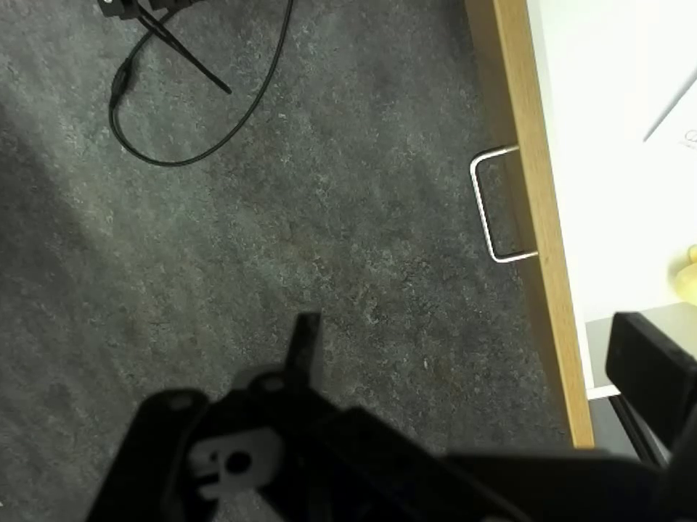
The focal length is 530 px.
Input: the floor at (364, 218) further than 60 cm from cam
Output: Yes.
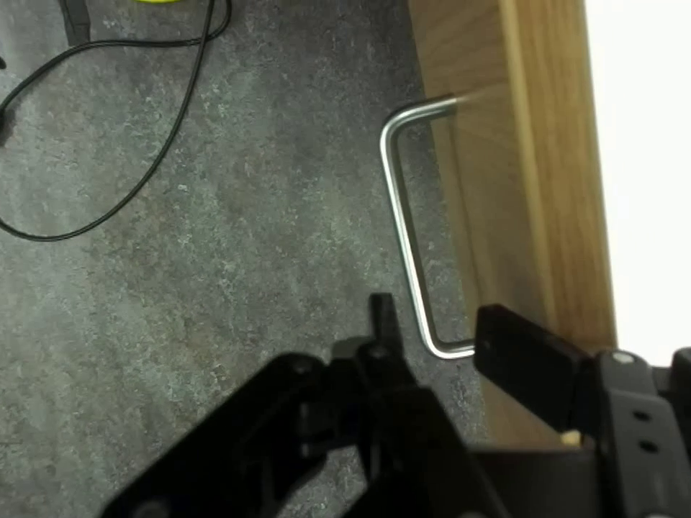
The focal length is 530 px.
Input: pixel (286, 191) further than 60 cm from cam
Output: Yes.
